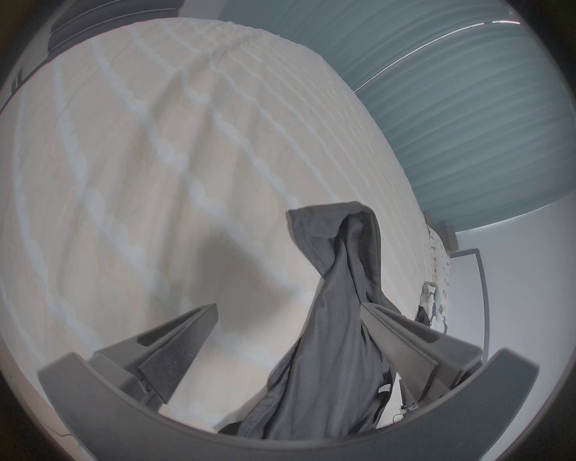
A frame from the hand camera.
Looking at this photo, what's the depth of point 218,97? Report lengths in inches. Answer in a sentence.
Along the camera's viewing axis, point 218,97 is 5.8 inches out.
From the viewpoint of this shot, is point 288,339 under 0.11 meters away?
no
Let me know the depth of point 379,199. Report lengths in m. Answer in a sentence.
Point 379,199 is at a depth of 0.375 meters.
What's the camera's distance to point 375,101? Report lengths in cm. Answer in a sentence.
The estimated depth of point 375,101 from the camera is 89.1 centimeters.
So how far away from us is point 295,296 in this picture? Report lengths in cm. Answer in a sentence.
The depth of point 295,296 is 15.7 centimeters.
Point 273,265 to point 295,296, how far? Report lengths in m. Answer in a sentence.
The 3D distance between point 273,265 and point 295,296 comes to 0.043 meters.
